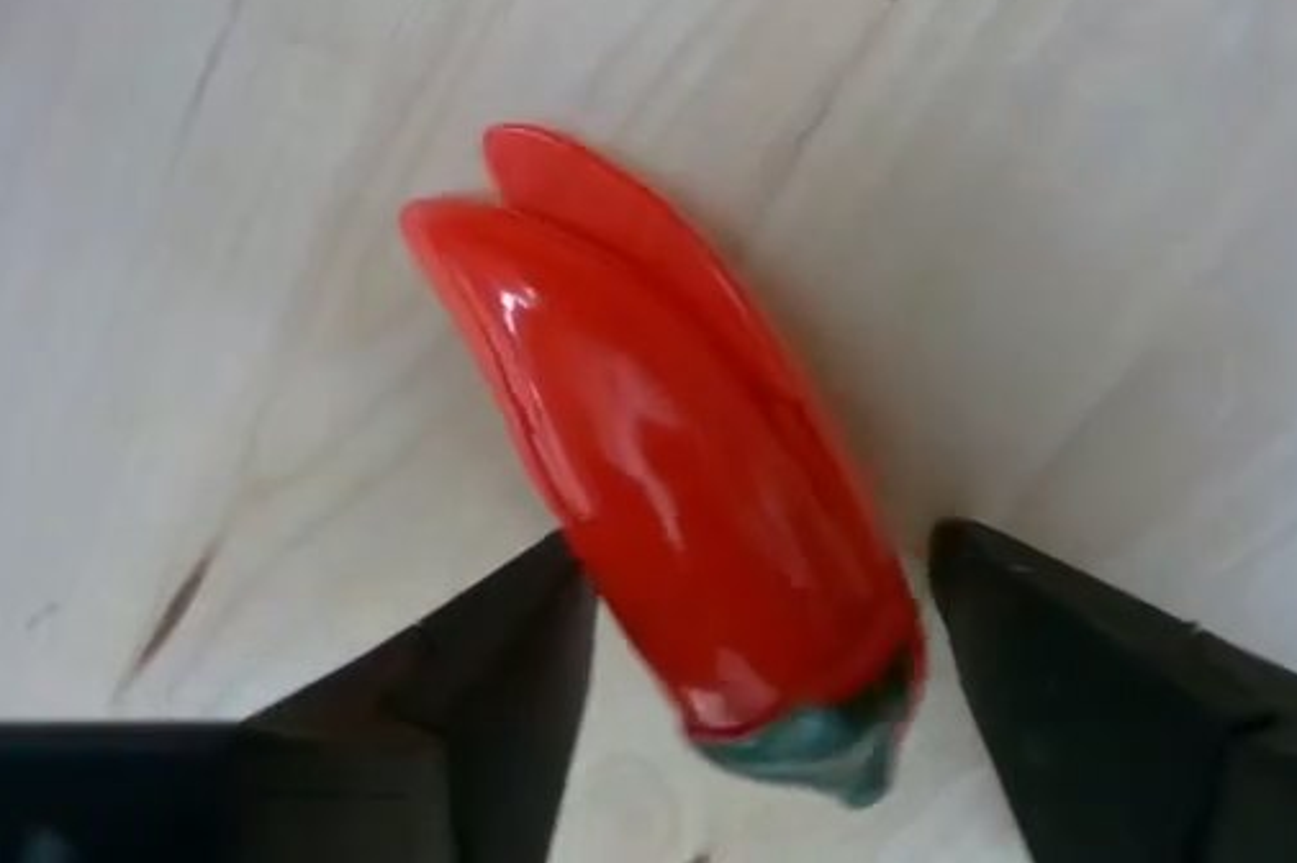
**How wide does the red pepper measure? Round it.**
0.03 m

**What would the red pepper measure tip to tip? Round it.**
0.09 m

